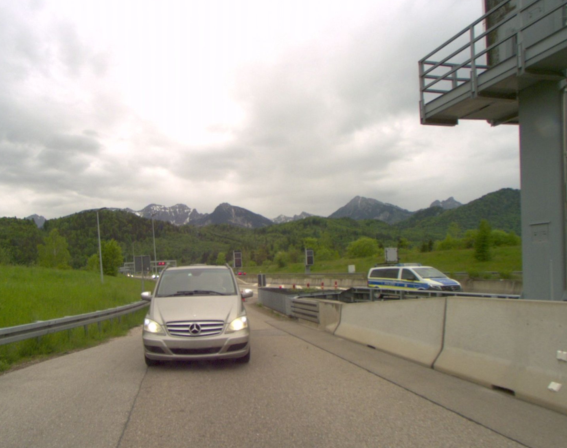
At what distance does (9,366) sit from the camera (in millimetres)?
5752

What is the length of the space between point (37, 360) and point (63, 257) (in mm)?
56693

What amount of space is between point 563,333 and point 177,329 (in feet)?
15.5

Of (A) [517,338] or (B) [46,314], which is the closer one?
(A) [517,338]

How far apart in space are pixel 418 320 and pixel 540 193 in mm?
3261

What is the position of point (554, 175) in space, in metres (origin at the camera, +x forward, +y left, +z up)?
(7.65, -4.52, 0.73)

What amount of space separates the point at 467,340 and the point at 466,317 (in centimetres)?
33

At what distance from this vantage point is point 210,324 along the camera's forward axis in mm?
5540

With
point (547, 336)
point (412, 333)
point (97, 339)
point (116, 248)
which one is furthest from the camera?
point (116, 248)

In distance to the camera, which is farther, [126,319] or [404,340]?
[126,319]

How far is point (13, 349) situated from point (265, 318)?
9.48m

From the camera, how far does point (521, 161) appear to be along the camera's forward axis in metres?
8.17

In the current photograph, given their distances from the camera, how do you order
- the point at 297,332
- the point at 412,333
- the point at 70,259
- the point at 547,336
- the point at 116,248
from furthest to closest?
the point at 70,259, the point at 116,248, the point at 297,332, the point at 412,333, the point at 547,336

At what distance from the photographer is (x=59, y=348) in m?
7.14

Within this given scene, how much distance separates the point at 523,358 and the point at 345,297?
9944mm

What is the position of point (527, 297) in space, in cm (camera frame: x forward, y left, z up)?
(782, -444, -147)

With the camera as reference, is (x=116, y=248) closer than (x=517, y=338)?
No

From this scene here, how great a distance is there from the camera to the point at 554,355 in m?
4.51

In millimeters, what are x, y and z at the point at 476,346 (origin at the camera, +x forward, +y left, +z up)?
(5481, -2586, -1734)

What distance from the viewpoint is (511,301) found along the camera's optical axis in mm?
9345

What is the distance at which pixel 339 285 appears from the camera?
37137mm

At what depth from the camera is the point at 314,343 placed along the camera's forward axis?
8.82m

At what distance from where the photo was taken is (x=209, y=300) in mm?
6257
